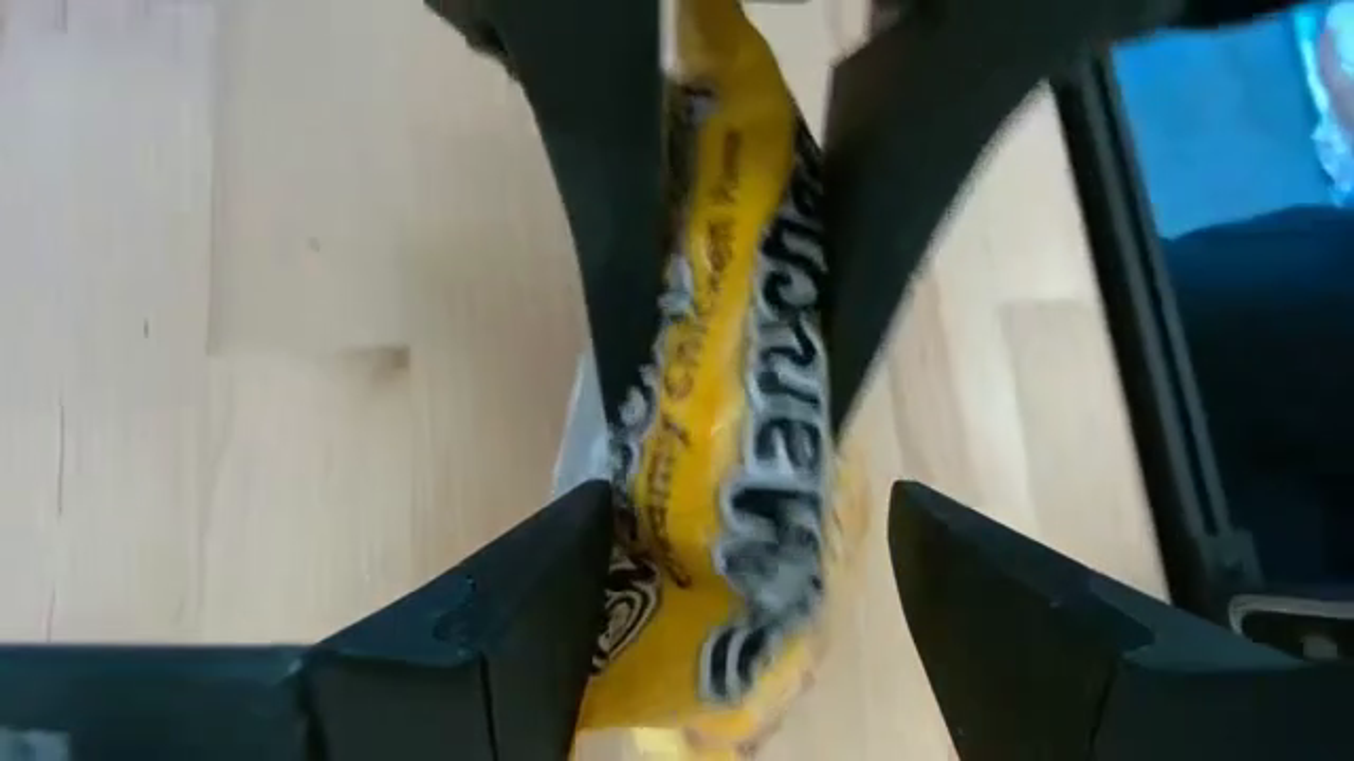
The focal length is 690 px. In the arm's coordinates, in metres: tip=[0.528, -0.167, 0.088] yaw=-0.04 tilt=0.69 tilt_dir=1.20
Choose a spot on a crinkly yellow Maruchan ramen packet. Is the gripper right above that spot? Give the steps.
Crinkly yellow Maruchan ramen packet: pixel (735, 495)
Going straight down, the gripper lands at: (746, 506)
Error right in the picture ≈ -0.007 m
Error up in the picture ≈ 0.000 m
Picture right, in the arm's axes = (cos(yaw), sin(yaw)) = (cos(-0.04), sin(-0.04)) = (0.999, -0.040)
Picture up, in the arm's axes = (-sin(yaw), cos(yaw)) = (0.040, 0.999)
Move = error right × picture right + error up × picture up = -0.007 × (0.999, -0.040) + 0.000 × (0.040, 0.999) = (-0.007, 0.000) m
Target = tip + move = (0.528, -0.167) + (-0.007, 0.000) = (0.521, -0.167) m
Length of the move = √((-0.007)² + 0.000²) = 0.007 m
Lined up (within 0.02 m)? 0.007 < 0.02, so yes
